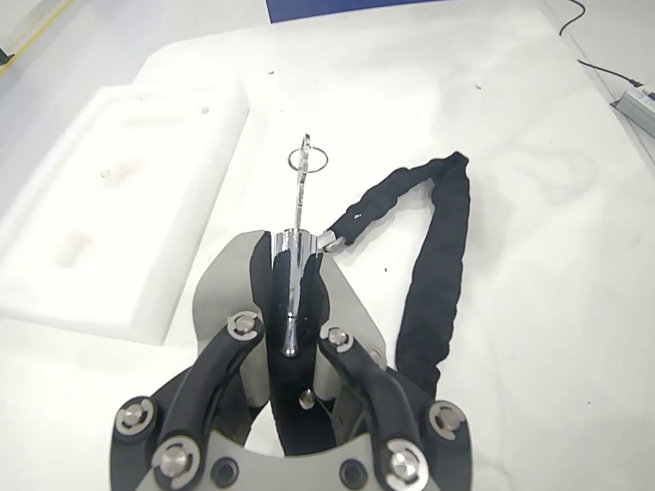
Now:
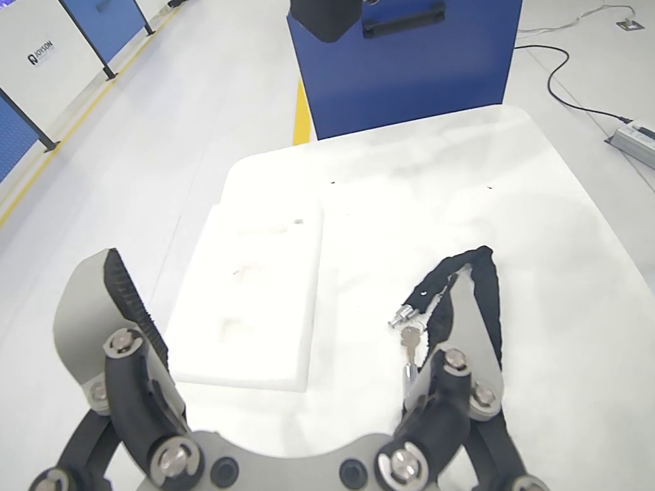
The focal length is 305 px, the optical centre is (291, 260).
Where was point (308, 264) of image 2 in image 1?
[200, 164]
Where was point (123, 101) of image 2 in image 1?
[90, 11]
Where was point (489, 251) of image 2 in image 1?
[464, 160]
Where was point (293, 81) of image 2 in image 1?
hidden
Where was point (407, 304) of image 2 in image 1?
[331, 230]
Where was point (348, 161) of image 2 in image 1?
[298, 48]
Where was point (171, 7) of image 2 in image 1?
out of view
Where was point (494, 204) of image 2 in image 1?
[480, 107]
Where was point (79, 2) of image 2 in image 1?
out of view
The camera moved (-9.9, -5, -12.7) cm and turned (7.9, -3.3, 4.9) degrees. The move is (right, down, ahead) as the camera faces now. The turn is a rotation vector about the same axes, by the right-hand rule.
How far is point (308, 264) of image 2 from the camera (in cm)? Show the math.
In image 1: (200, 164)
Lens distortion: small
With the camera's turn undone = (200, 164) rotated by (-7.9, 3.3, -4.9) degrees = (216, 217)
Disparity in x = 216 − 308 = -92 px
Pixels from centre = 216 − 291 = -75 px
Depth = (focal length × move right − pixels from centre × move ahead) / disparity = (305 × (-9.9) − (-75) × (-12.7)) / (-92) = (-3019.5 − 952.5) / (-92) = -3972 / (-92) = 43.2 cm
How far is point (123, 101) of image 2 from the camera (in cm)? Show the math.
In image 1: (90, 11)
Lens distortion: too large to triangulate
Depth ≈ 297.7 cm
